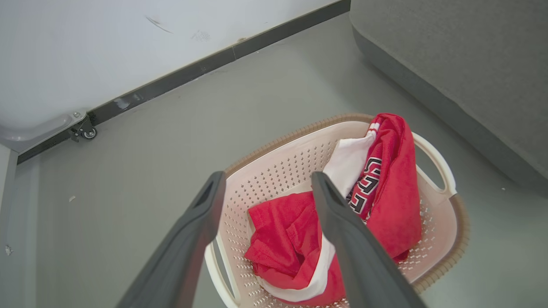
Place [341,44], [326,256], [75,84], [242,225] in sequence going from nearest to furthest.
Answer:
[326,256], [242,225], [75,84], [341,44]

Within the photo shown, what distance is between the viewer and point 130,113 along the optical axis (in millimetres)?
654

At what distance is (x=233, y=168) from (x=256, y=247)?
13.0 cm

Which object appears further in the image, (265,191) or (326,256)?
(265,191)

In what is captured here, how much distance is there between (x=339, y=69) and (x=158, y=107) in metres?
0.553

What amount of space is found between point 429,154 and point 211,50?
0.634 m

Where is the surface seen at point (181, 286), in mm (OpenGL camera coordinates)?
(-26, -38, -59)

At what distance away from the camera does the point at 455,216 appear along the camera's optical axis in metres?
0.248

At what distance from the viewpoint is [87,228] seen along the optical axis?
0.476 m

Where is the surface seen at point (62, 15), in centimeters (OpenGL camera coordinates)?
(-46.1, 30.4, -44.6)

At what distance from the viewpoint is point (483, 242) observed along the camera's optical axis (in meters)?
0.367

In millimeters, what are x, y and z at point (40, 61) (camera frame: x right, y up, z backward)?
(-552, 221, -480)

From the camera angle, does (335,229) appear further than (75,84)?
No

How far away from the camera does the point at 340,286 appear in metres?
0.273

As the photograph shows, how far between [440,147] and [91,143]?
2.993 ft

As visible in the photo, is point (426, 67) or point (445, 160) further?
point (445, 160)

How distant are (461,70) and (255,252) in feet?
1.444

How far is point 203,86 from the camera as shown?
2.202ft

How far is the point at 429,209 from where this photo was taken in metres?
0.292

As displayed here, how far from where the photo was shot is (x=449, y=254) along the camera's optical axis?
226 mm

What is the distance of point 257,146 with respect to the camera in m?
0.534

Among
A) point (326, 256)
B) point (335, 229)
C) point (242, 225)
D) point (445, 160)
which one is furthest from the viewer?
point (445, 160)

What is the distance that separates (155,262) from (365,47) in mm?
610
